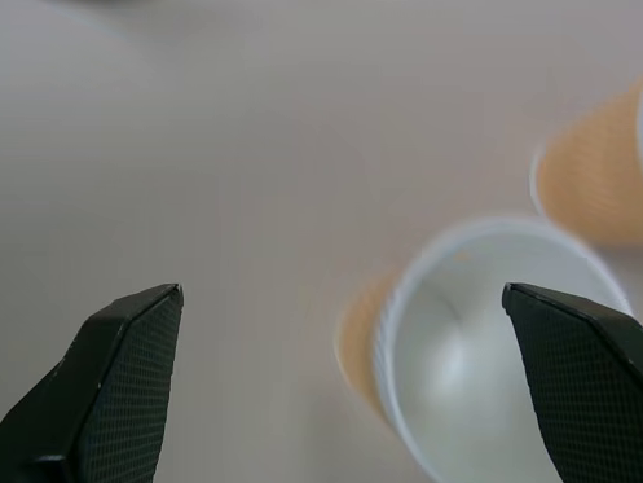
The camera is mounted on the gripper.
<question>What's the depth of point (606,117) in this frame (inches)? Format: JSON</question>
<answer>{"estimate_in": 7.9}</answer>
<question>What's the depth of point (299,146) in this frame (inches)? Format: JSON</question>
<answer>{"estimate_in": 8.6}</answer>
<question>What's the depth of point (127,433) in this frame (inches)? Format: JSON</question>
<answer>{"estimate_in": 2.7}</answer>
<question>What's the depth of point (205,39) in this frame (inches)? Format: JSON</question>
<answer>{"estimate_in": 8.4}</answer>
